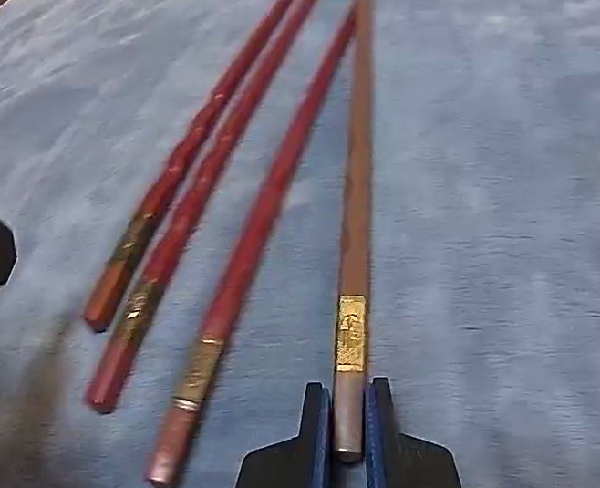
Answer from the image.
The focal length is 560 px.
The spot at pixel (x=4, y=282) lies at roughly 13 cm from the camera.
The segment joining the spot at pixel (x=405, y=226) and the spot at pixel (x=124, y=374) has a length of 9 cm.
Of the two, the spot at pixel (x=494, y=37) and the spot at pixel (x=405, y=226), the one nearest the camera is the spot at pixel (x=405, y=226).
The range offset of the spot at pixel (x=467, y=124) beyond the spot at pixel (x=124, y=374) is 3 cm.
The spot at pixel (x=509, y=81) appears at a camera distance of 18 cm.
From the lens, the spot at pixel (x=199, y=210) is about 17 cm away.
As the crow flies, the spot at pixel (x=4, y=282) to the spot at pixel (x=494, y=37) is 19 cm.
